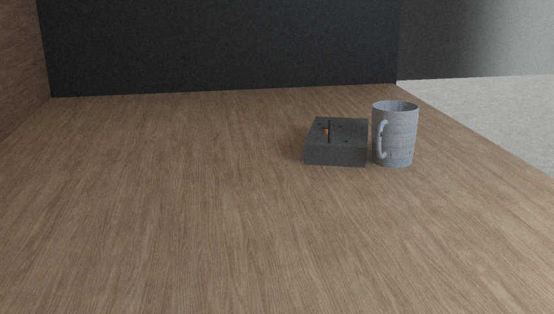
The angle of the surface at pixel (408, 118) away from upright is 1 degree.
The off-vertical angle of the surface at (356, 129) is 90 degrees.
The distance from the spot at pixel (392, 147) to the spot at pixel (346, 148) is 0.090 meters.
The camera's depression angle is 20 degrees.
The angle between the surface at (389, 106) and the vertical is 0 degrees.
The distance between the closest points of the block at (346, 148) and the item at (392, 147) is 0.009 meters.
